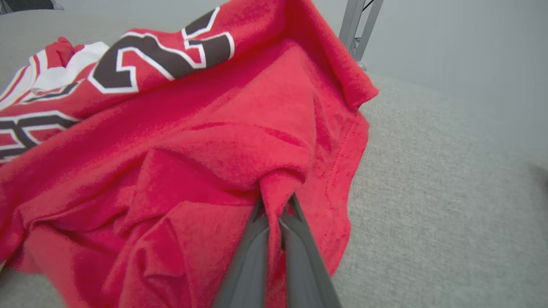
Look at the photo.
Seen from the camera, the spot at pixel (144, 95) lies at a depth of 12.1 centimetres.
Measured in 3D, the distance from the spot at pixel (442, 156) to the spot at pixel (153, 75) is 21.6 centimetres.
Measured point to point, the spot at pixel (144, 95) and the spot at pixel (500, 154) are 28.3 centimetres apart.
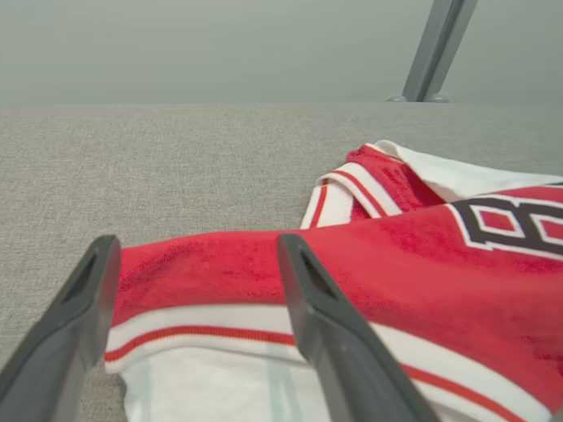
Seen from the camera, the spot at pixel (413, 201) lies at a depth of 23.1 centimetres.
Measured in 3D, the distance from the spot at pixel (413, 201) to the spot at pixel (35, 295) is 20.0 centimetres.
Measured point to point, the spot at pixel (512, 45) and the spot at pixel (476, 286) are 65.5 centimetres apart.
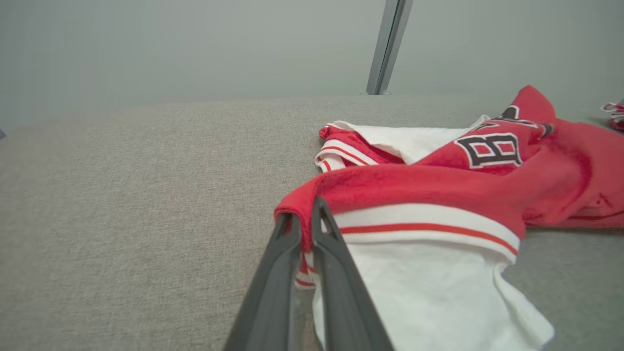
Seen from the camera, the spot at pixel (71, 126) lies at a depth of 27.6 centimetres.
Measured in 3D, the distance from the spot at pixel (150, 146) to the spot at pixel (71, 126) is 13.3 centimetres.
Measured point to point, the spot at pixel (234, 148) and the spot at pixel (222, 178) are 4.5 centimetres apart.
